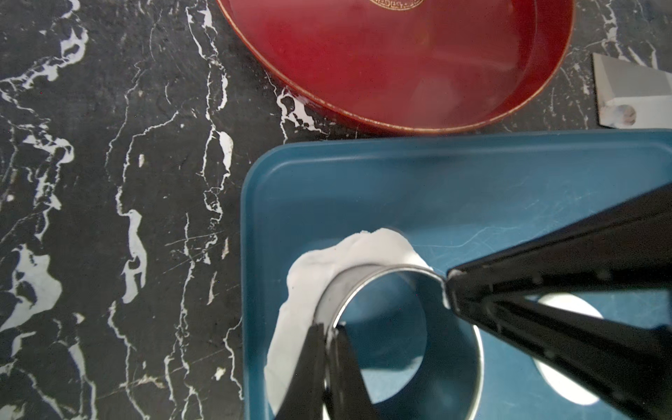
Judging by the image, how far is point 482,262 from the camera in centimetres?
8.6

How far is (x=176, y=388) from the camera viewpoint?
137mm

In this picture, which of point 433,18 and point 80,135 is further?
point 433,18

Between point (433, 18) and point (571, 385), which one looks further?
point (433, 18)

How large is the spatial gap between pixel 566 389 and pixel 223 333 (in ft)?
0.74

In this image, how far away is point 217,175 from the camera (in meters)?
0.16

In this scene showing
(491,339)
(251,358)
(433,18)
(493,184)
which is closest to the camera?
(251,358)

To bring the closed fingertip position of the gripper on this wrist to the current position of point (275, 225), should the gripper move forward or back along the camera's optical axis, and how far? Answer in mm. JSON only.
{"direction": "forward", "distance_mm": 62}

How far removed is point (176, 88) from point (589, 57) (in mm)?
364

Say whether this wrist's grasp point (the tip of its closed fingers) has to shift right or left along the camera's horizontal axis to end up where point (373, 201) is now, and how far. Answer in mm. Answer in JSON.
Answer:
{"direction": "right", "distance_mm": 32}

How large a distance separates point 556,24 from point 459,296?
0.821 feet

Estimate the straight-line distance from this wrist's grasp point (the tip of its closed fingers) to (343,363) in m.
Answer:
0.02

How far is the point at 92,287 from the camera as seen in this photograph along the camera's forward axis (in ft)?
0.46

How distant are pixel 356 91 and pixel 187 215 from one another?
147mm

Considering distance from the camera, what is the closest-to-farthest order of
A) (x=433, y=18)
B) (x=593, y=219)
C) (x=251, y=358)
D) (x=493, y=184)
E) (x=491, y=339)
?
1. (x=593, y=219)
2. (x=251, y=358)
3. (x=491, y=339)
4. (x=493, y=184)
5. (x=433, y=18)

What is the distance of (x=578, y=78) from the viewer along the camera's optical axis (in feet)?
0.71

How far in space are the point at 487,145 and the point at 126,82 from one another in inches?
10.59

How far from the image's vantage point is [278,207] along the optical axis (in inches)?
6.27

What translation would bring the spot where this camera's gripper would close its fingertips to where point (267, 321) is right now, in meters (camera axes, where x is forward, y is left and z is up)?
(0.051, 0.038, -0.017)

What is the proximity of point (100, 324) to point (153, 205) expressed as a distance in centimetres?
7.0

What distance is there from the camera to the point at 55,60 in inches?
6.36

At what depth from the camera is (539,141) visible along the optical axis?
0.19 m

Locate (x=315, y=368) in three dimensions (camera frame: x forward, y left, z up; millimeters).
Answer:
(68, 4, -44)

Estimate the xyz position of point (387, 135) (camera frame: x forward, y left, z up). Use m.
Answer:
(0.174, -0.043, 0.048)

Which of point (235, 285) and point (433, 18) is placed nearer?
point (235, 285)

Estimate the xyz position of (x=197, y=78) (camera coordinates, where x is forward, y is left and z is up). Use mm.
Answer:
(172, 96, 86)

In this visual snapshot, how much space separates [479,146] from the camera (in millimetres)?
182
